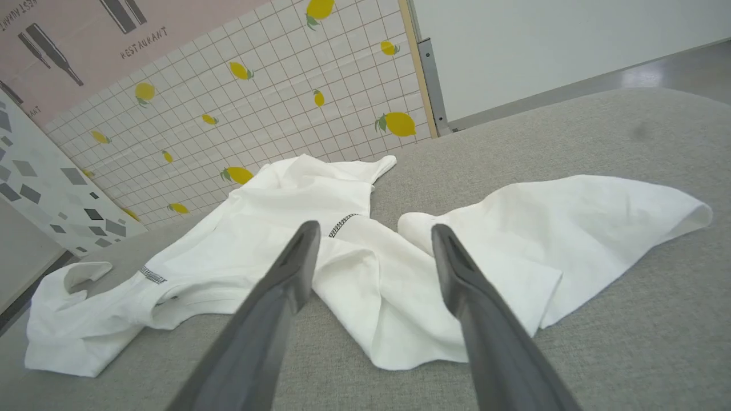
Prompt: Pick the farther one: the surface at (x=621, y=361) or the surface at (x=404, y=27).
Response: the surface at (x=404, y=27)

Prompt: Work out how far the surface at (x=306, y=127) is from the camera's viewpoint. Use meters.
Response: 0.890 meters

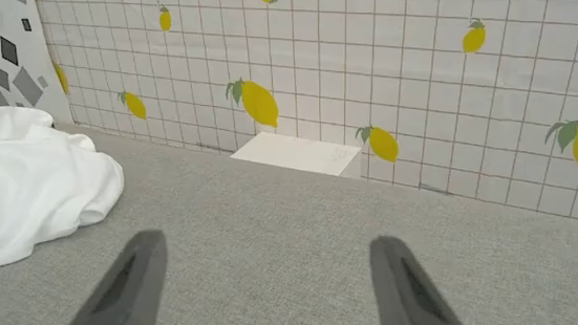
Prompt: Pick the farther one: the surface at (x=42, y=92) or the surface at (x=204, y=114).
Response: the surface at (x=42, y=92)

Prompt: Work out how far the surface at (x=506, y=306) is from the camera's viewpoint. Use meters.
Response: 0.287 meters

